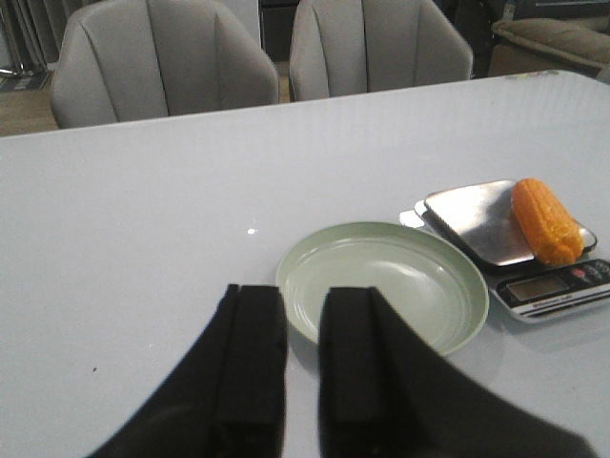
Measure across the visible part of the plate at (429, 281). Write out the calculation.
Real size ≈ 19.7 cm
Edges: (276, 276), (487, 295)
Size in the image = √((487 - 276)² + (295 - 276)²) = 212 px
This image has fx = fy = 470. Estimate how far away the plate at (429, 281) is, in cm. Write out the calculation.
Depth = focal length · real size / size in the image = 470 · 19.7 / 212 = 43.7 cm
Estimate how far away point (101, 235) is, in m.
0.568
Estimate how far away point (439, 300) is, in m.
0.453
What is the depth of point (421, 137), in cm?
79.1
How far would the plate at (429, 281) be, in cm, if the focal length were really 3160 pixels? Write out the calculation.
Depth = focal length · real size / size in the image = 3160 · 19.7 / 212 = 293.6 cm
